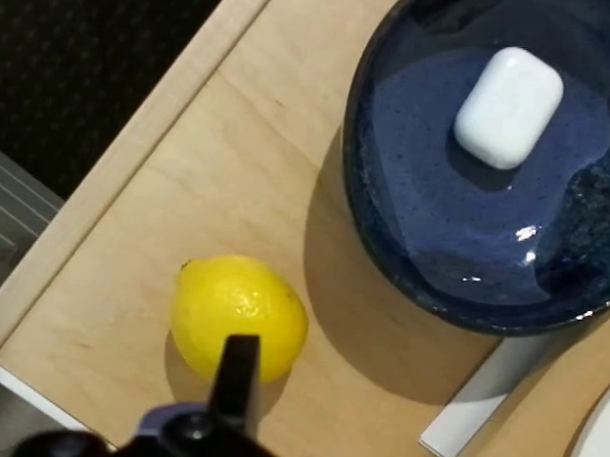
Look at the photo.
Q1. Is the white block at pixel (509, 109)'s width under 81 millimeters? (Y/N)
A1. Y.

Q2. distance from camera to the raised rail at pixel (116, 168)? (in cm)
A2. Roughly 39.1 centimeters.

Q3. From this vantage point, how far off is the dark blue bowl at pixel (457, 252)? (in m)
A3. Roughly 0.394 meters.

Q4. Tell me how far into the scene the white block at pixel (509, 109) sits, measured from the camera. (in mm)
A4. Roughly 369 millimeters.

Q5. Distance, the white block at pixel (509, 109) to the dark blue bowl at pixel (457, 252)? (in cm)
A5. Roughly 8.0 centimeters.

